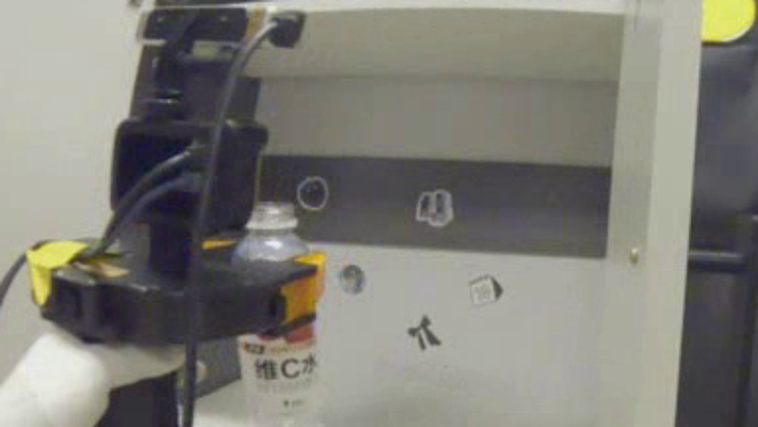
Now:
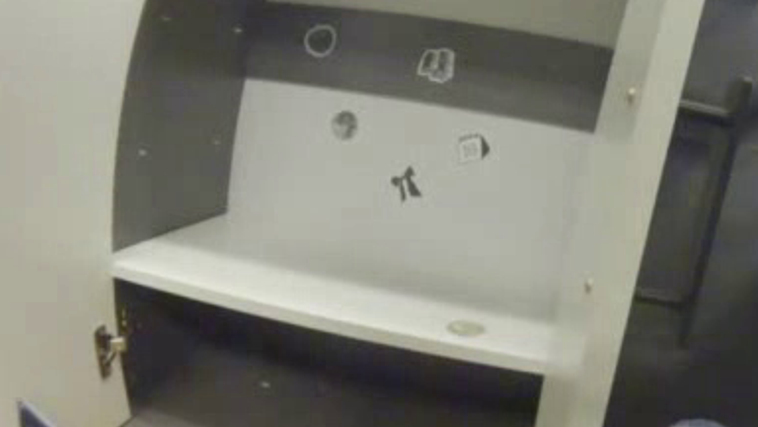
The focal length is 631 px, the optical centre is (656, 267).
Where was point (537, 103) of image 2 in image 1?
[542, 236]
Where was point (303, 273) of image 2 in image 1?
out of view
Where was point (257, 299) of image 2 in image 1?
out of view
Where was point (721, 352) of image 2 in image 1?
out of view
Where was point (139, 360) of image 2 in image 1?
out of view
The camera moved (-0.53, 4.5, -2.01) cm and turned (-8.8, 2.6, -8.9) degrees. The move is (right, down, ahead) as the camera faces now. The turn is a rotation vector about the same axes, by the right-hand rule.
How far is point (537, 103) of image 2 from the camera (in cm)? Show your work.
In image 1: (542, 236)
Lens distortion: too large to triangulate
Depth by eye ~ 72.3 cm
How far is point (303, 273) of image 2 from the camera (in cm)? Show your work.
In image 1: out of view, so can't triangulate
Depth by eye ~ 63.3 cm
